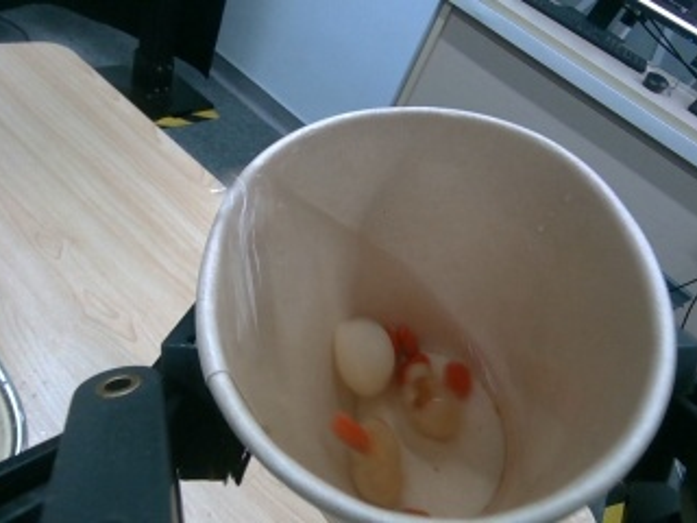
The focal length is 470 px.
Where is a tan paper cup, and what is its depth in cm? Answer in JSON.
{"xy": [421, 219], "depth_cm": 12.1}
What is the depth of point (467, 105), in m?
1.38
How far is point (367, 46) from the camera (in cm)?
146.8
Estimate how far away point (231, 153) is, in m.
1.55
